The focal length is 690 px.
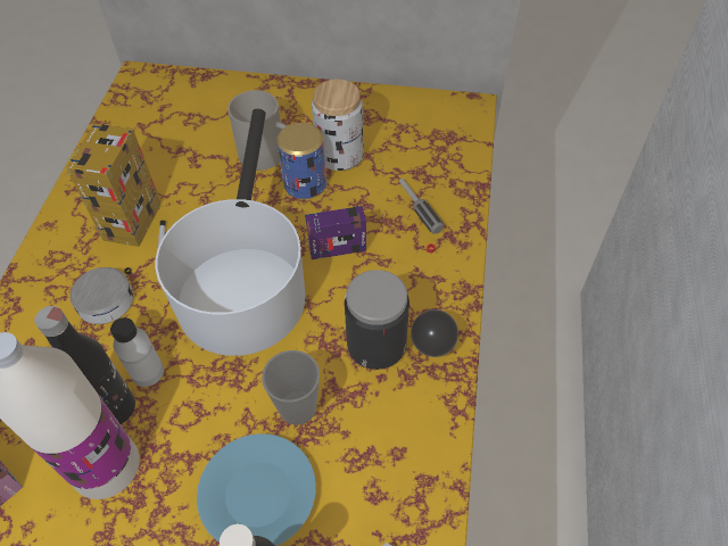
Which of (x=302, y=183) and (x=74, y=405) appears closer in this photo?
(x=74, y=405)

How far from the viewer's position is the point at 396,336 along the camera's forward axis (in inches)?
35.95

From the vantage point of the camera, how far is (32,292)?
106.3cm

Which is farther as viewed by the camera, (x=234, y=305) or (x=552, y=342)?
(x=552, y=342)

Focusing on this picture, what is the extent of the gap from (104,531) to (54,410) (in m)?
0.242

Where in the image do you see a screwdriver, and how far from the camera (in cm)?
(424, 211), 111.8 cm

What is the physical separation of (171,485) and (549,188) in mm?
1485

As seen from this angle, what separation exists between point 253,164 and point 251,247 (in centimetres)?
13.5

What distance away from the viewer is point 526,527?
4.805 ft

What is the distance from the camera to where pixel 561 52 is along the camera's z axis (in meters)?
2.397

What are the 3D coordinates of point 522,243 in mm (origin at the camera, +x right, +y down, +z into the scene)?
(438, -80, 1909)

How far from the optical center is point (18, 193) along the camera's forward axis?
204.4 cm

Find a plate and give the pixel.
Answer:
(257, 488)

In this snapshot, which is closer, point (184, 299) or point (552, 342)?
point (184, 299)

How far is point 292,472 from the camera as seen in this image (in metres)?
0.883

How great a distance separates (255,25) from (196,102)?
18.2 cm

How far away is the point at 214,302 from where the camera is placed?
1.043 meters

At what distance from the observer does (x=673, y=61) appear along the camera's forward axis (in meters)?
2.360

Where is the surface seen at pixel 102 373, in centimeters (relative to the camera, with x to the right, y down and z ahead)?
(-31.8, 12.3, 84.4)

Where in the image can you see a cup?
(292,383)

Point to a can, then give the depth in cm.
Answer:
(302, 159), 108.8 cm
